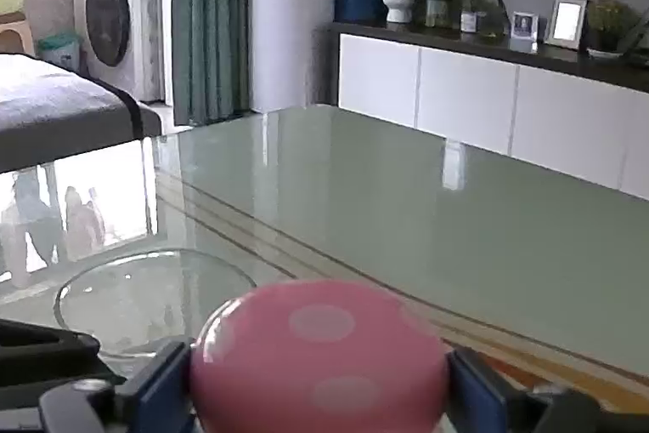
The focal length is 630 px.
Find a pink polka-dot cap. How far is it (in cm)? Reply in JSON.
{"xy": [317, 381], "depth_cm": 11.3}
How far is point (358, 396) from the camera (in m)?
0.11
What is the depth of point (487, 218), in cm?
57.2
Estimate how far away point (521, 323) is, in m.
0.41
